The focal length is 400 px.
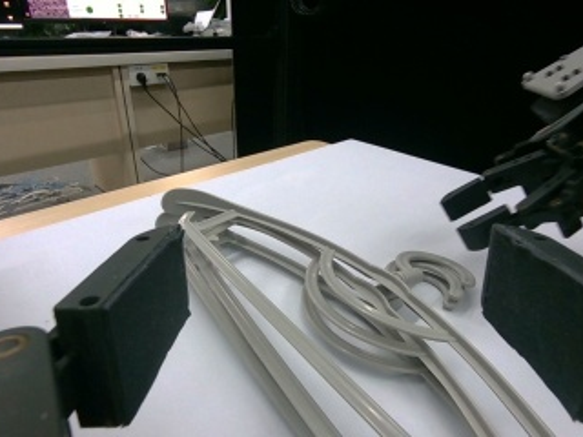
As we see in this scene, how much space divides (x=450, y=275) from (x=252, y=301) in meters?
0.173

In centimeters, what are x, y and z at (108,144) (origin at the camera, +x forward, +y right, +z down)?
(154.7, -70.7, -28.5)

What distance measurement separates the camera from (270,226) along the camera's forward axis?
0.356 m

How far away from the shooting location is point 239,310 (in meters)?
0.287

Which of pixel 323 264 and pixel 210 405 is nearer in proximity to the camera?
pixel 210 405

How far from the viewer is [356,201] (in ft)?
1.624

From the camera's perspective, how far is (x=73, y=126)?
4.717 ft

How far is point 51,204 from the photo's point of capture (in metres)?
1.806

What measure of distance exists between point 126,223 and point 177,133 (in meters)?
1.374

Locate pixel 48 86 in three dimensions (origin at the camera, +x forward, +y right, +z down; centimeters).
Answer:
(133.8, -81.2, -44.2)

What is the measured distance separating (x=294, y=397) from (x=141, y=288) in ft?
0.604

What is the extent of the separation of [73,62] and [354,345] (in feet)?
4.740

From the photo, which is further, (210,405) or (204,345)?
(204,345)

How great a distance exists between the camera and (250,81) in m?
1.520

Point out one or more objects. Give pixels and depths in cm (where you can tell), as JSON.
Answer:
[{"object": "hangers", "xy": [319, 301]}, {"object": "hook", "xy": [432, 274], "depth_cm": 34.2}]

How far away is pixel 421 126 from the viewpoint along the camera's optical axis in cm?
113.6

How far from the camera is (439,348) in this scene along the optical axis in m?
0.274

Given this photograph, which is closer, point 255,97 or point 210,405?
point 210,405
